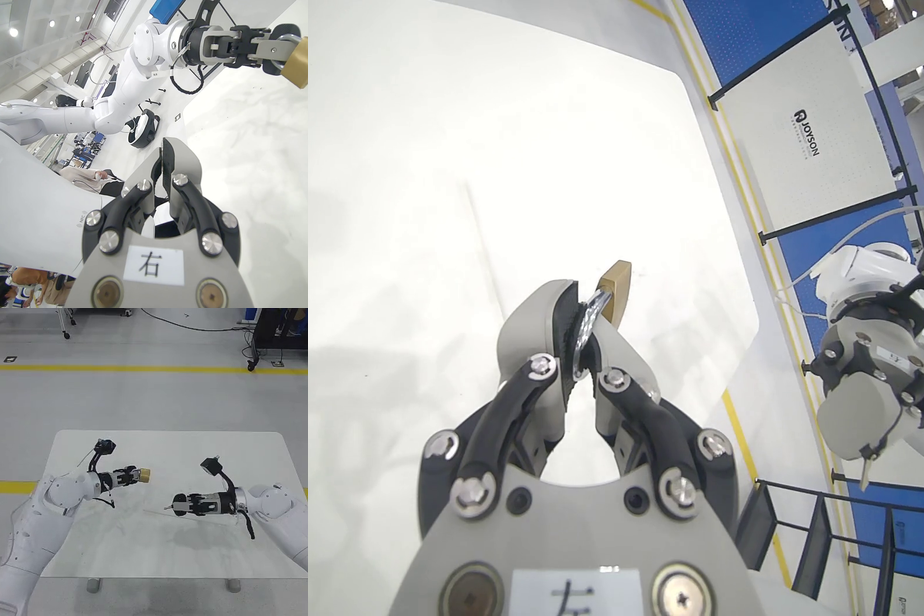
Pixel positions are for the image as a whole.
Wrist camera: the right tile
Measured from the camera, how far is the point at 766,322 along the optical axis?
2.785 meters

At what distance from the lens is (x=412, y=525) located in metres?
0.166

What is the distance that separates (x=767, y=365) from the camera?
8.688 feet

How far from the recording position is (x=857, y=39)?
194.9cm

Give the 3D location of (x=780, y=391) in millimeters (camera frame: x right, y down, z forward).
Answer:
(1566, 798, 2794)

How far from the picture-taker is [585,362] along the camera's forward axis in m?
0.109

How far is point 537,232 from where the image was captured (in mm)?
268

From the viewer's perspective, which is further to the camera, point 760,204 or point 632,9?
point 760,204

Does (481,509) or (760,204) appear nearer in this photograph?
(481,509)

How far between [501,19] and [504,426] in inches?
16.07

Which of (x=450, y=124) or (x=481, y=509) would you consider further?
(x=450, y=124)

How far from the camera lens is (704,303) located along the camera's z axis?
0.504m

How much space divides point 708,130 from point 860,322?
9.406ft

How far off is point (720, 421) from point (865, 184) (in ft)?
7.249

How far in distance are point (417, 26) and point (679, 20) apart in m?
3.439

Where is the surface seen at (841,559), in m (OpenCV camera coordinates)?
(3.002, 3.308, 3.544)

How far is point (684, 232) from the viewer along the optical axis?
0.483 meters
